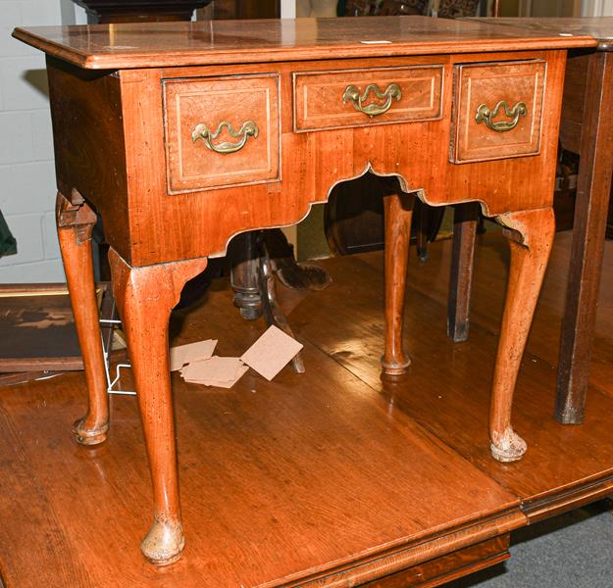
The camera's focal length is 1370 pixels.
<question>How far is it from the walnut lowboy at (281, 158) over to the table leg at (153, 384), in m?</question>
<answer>0.361 metres</answer>
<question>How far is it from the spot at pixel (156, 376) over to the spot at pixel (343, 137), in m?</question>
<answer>0.427 metres</answer>
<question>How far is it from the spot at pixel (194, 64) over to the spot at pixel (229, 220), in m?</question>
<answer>0.230 metres</answer>
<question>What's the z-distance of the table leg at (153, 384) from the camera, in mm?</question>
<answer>1898 millimetres</answer>
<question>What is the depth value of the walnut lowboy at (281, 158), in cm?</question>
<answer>189.2 centimetres</answer>
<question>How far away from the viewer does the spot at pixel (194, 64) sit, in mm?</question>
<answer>1770 millimetres</answer>
